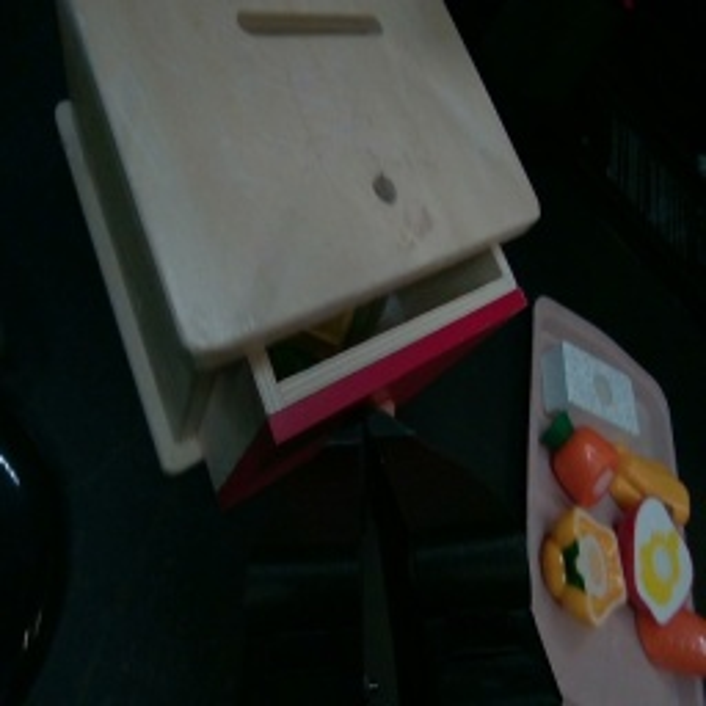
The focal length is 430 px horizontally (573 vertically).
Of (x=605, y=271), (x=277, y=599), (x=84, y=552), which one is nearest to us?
(x=277, y=599)

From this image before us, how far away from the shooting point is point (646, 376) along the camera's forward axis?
36.6 centimetres

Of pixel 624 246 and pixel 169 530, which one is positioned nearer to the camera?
pixel 169 530

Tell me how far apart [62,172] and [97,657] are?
16.4 cm

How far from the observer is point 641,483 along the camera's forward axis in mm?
303

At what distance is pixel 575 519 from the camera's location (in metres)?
0.252

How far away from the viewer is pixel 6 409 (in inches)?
6.51

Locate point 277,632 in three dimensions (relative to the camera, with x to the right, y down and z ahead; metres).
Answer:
(-0.012, 0.033, 0.069)

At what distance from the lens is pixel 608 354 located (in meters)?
0.351

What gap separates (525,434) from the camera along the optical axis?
0.292 m

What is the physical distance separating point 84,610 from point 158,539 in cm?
3.1

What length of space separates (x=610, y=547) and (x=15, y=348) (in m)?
0.330

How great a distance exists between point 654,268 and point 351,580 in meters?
0.488

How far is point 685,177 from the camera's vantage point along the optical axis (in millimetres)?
550

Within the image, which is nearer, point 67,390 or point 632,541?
point 67,390

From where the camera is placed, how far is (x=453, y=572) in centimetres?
7.1

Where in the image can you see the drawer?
(392,376)

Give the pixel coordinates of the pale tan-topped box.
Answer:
(279, 166)

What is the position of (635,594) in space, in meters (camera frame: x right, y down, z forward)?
(0.177, 0.112, 0.270)
